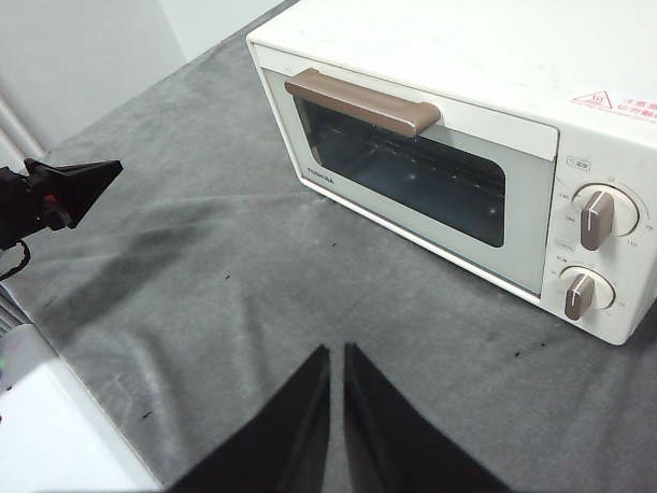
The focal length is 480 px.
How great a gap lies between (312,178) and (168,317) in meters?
0.22

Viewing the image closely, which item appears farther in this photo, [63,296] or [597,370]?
[63,296]

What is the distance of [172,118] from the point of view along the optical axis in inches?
31.43

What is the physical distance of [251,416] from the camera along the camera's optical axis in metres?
0.42

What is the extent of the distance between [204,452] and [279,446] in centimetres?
36.7

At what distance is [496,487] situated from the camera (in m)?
0.07

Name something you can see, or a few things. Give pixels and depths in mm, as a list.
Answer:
- oven (454, 51): 337 mm

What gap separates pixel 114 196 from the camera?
0.68 m

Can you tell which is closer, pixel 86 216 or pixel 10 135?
pixel 86 216

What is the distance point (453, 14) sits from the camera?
1.218ft

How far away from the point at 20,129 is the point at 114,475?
1.33 m

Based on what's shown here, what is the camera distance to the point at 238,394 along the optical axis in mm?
432

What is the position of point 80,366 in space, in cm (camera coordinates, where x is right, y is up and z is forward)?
(-25.0, -12.1, 49.4)

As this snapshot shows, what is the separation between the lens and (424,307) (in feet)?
1.46

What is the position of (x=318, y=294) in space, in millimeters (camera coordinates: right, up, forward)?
(-10, -48, 485)

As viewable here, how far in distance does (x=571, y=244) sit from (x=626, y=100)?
95 millimetres

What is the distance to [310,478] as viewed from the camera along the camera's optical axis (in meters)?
0.09

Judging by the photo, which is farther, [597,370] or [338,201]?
[338,201]
